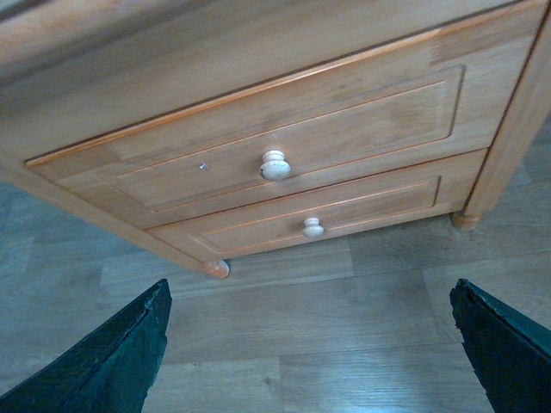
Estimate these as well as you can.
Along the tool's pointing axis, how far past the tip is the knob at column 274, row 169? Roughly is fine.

7 in from the fingertips.

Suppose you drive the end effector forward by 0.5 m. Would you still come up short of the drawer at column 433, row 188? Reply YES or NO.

NO

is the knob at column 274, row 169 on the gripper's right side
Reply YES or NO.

NO

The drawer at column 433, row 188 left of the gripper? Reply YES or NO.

NO

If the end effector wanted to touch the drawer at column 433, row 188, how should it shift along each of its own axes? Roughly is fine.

Move 6 in right, 4 in down and 10 in forward.

